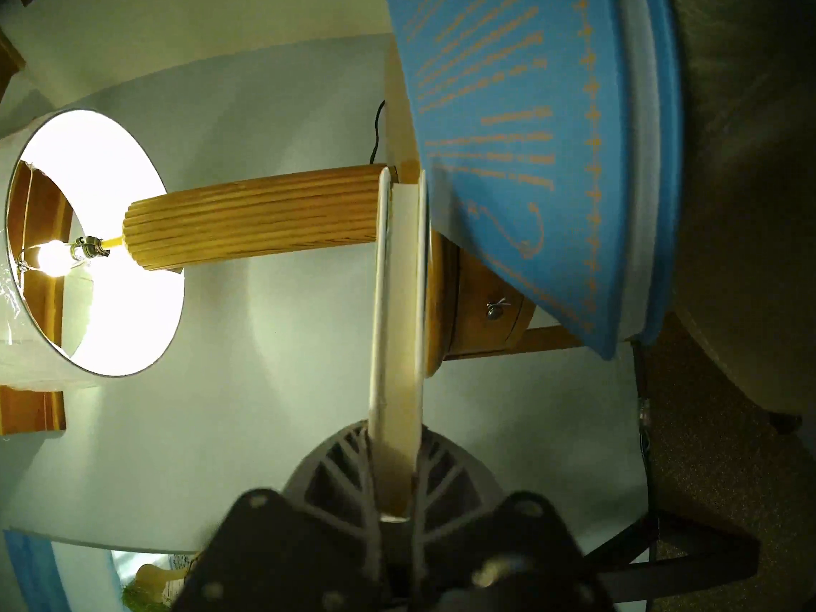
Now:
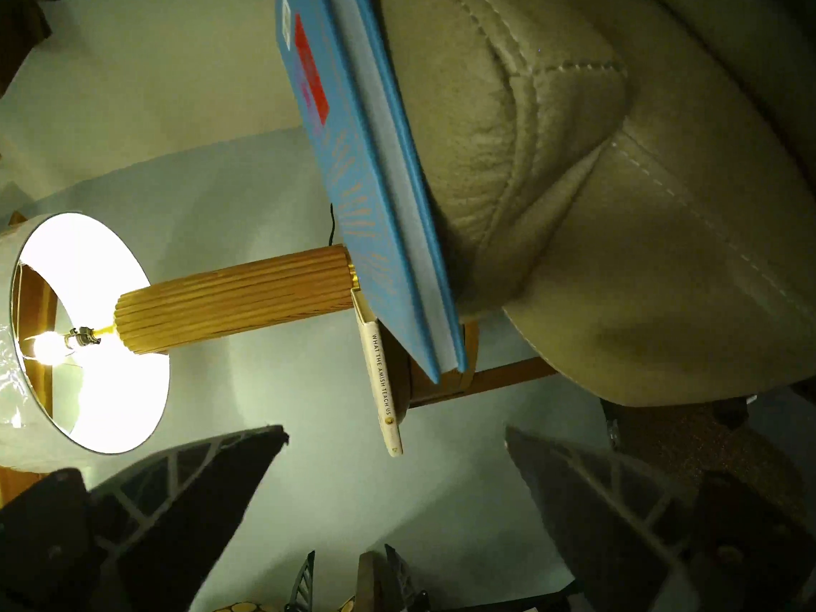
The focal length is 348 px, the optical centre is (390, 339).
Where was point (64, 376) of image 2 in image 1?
[74, 291]
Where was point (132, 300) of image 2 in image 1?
[143, 209]
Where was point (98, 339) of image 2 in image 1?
[107, 251]
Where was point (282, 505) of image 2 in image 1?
[292, 441]
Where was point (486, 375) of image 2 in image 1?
[534, 334]
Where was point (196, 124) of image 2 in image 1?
[232, 27]
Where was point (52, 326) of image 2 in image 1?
[66, 237]
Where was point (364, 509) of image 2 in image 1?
hidden
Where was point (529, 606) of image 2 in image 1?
hidden
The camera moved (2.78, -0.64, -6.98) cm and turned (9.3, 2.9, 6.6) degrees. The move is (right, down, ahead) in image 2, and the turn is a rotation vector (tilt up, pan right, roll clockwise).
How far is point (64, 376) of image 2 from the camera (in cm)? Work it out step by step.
Same point in image 1: (74, 291)
Lens distortion: too large to triangulate
Depth by eye ≈ 90.5 cm
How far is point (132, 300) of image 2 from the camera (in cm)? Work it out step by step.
Same point in image 1: (143, 209)
Lens distortion: too large to triangulate
Depth by eye ≈ 55.4 cm
